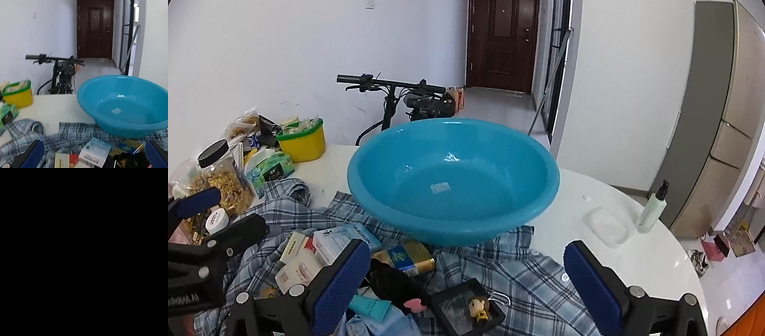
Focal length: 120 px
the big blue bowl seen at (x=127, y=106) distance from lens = 17.9 in.
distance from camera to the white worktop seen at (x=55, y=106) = 18.8 in.
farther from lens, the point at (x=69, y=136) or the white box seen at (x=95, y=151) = The point at (x=69, y=136).
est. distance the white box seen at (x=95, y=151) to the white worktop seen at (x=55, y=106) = 11.5 in.
